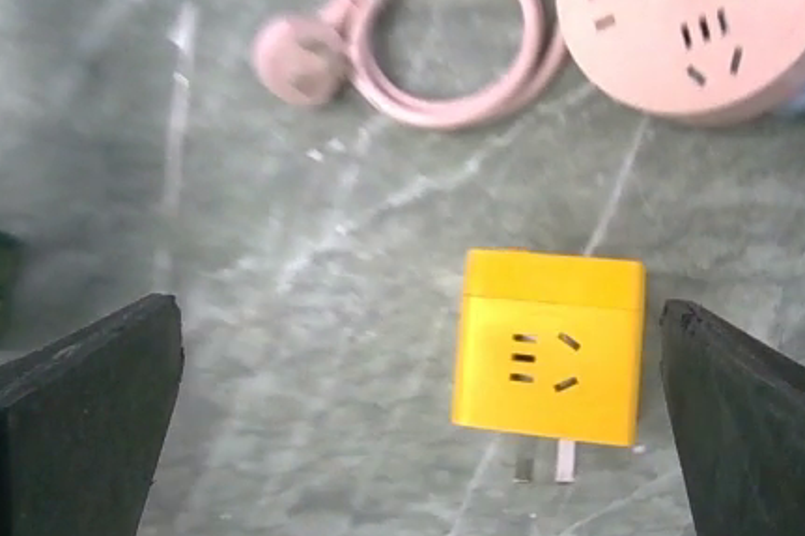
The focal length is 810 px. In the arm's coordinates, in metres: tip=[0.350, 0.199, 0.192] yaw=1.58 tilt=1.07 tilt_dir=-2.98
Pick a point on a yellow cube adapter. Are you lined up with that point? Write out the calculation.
Yellow cube adapter: pixel (551, 305)
Where the gripper would land, going straight down: (534, 332)
Offset right in the picture: about 0.006 m
Offset up in the picture: about 0.009 m
Picture right, in the arm's axes = (cos(yaw), sin(yaw)) = (cos(1.58), sin(1.58)) = (-0.009, 1.000)
Picture up, in the arm's axes = (-sin(yaw), cos(yaw)) = (-1.000, -0.009)
Move = offset right * picture right + offset up * picture up = 0.006 * (-0.009, 1.000) + 0.009 * (-1.000, -0.009) = (-0.009, 0.006) m
New position = tip + move = (0.350, 0.199) + (-0.009, 0.006) = (0.341, 0.205) m
Length of the move = sqrt((-0.009)^2 + 0.006^2) = 0.011 m
Lined up (within 0.02 m)? 0.011 < 0.02, so yes
